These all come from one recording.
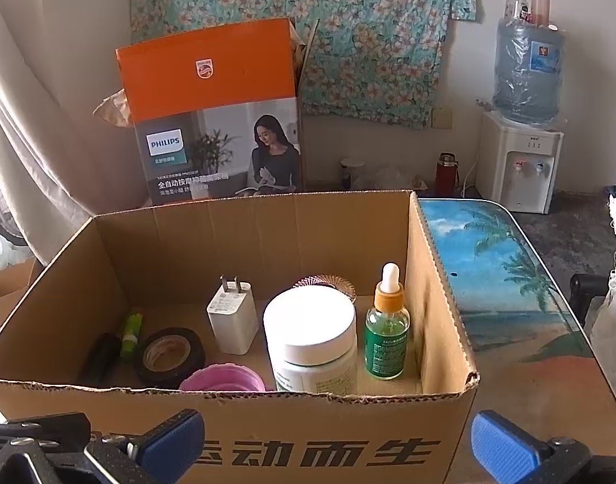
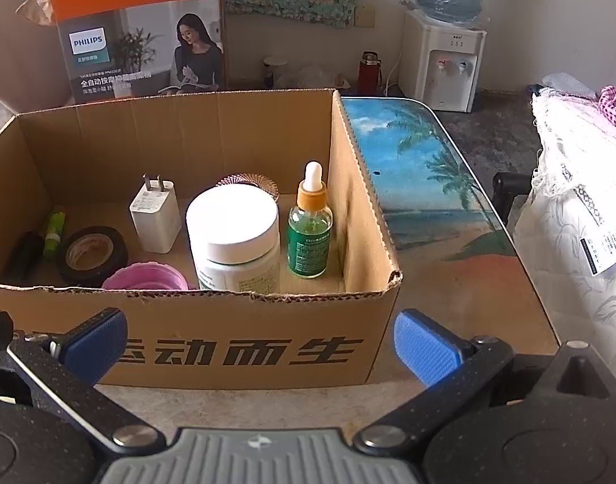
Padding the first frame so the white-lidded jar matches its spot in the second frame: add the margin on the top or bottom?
bottom
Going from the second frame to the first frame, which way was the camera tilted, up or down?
up
